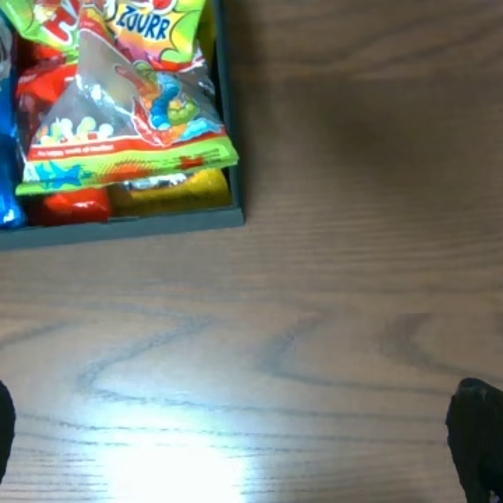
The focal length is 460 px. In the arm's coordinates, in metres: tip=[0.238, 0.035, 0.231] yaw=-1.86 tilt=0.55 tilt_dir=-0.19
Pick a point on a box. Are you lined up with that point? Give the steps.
Box: at (222, 217)
Where the gripper would land: (248, 334)
Gap right in the image ≈ -0.015 m
Gap up in the image ≈ 0.078 m
Image right, in the arm's axes = (cos(yaw), sin(yaw)) = (cos(-1.86), sin(-1.86)) = (-0.285, -0.958)
Image up, in the arm's axes = (-sin(yaw), cos(yaw)) = (0.958, -0.285)
Move = gap right × image right + gap up × image up = -0.015 × (-0.285, -0.958) + 0.078 × (0.958, -0.285) = (0.079, -0.008) m
Goal = tip + move = (0.238, 0.035) + (0.079, -0.008) = (0.317, 0.027) m
Distance to move = √(0.079² + (-0.008)²) = 0.079 m
Lined up (within 0.02 m)? 0.079 ≥ 0.02, so no
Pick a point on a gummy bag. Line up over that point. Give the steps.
Gummy bag: at (133, 126)
Where the gripper would land: (248, 334)
Gap right in the image ≈ -0.062 m
Gap up in the image ≈ 0.122 m
Image right, in the arm's axes = (cos(yaw), sin(yaw)) = (cos(-1.86), sin(-1.86)) = (-0.285, -0.958)
Image up, in the arm's axes = (-sin(yaw), cos(yaw)) = (0.958, -0.285)
Move = gap right × image right + gap up × image up = -0.062 × (-0.285, -0.958) + 0.122 × (0.958, -0.285) = (0.135, 0.025) m
Goal = tip + move = (0.238, 0.035) + (0.135, 0.025) = (0.373, 0.060) m
Distance to move = √(0.135² + 0.025²) = 0.137 m
Lined up before moving (within 0.02 m)? 0.137 ≥ 0.02, so no
